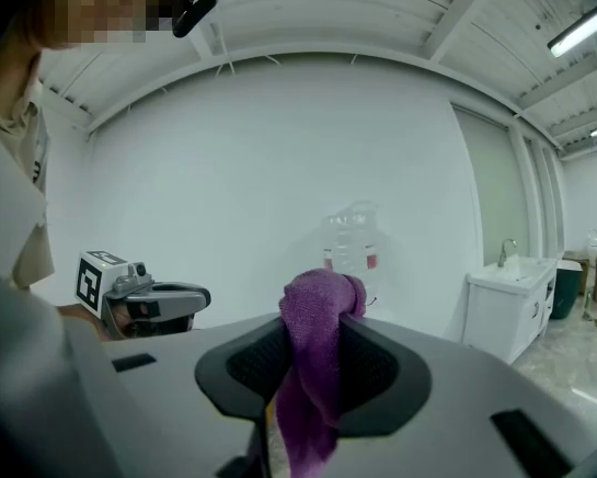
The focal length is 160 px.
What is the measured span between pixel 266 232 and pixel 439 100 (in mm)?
2025

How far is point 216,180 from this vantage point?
106.4 centimetres

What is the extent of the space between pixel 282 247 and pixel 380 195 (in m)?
0.731

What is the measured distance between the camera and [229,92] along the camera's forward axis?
3.503ft

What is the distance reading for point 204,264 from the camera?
106.4 cm

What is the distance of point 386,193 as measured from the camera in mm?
988

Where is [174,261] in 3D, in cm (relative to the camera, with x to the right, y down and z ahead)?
(-90.4, 16.7, 107.9)

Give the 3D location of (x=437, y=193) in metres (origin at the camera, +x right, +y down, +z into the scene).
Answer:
(1.039, -0.341, 0.959)

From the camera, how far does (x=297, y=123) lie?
3.375 feet

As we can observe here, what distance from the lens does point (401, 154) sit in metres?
0.980

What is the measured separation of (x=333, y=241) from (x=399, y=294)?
69.3cm

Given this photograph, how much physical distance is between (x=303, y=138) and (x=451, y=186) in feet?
3.997

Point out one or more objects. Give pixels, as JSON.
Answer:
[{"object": "purple cloth", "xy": [311, 377]}, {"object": "water dispenser bottle", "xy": [353, 243]}, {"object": "white sink cabinet", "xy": [512, 308]}]

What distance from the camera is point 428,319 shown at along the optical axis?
0.957 meters

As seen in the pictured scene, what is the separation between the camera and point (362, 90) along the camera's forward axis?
998 millimetres
